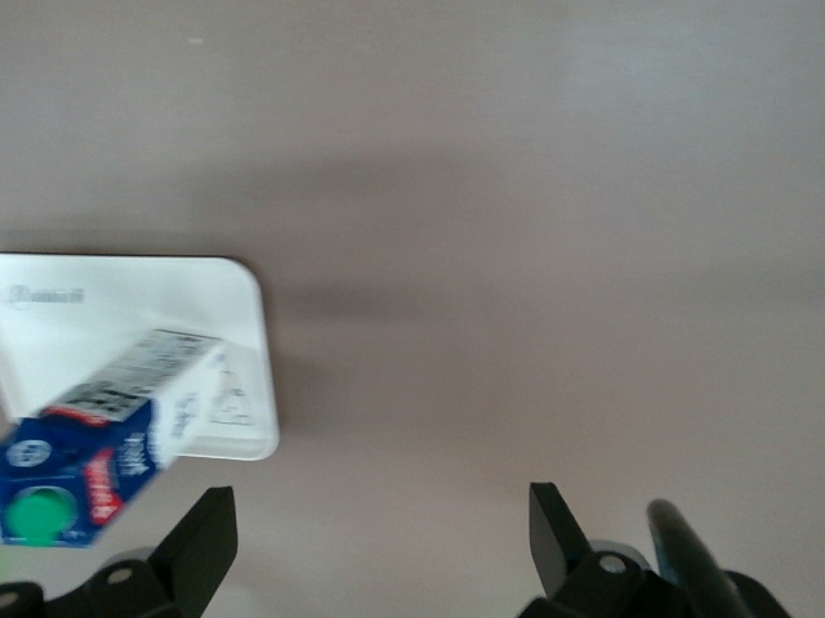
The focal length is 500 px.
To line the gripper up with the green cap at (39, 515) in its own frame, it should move 8.7 in to the left and 3.3 in down.
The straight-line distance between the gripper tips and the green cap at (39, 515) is 10.8 in.
